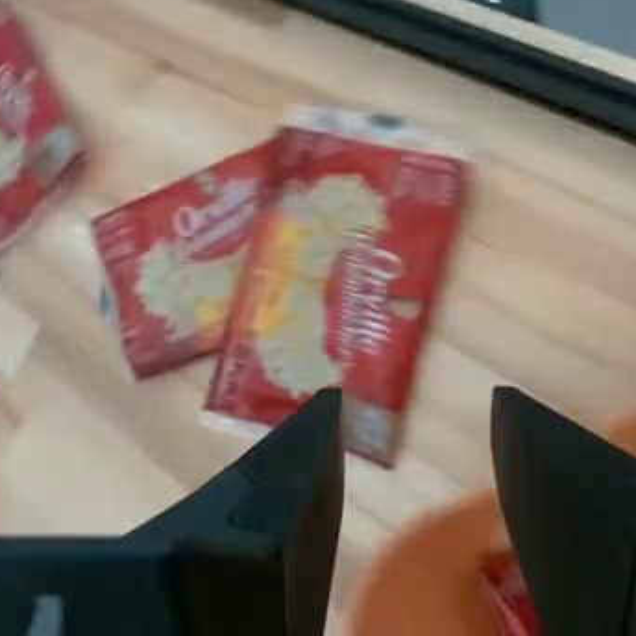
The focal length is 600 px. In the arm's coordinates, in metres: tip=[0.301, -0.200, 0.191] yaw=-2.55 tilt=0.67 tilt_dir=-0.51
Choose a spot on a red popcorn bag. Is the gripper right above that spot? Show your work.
Red popcorn bag: pixel (8, 143)
Going straight down, the gripper lands at: (527, 431)
Error right in the image ≈ -0.351 m
Error up in the image ≈ 0.207 m
Image right, in the arm's axes = (cos(yaw), sin(yaw)) = (cos(-2.55), sin(-2.55)) = (-0.830, -0.558)
Image up, in the arm's axes = (-sin(yaw), cos(yaw)) = (0.558, -0.830)
Move = error right × image right + error up × image up = -0.351 × (-0.830, -0.558) + 0.207 × (0.558, -0.830) = (0.407, 0.024) m
Goal = tip + move = (0.301, -0.200) + (0.407, 0.024) = (0.708, -0.176) m
Length of the move = √(0.407² + 0.024²) = 0.408 m
Lined up (within 0.02 m)? 0.408 ≥ 0.02, so no
